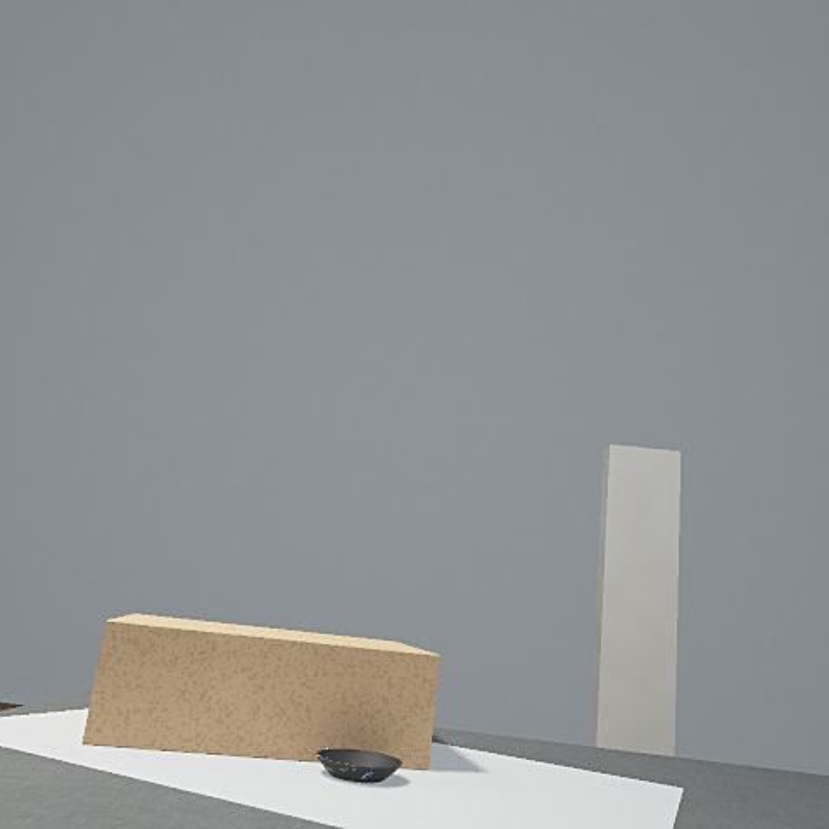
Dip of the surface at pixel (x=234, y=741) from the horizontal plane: 90°
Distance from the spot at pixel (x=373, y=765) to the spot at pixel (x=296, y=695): 3 inches
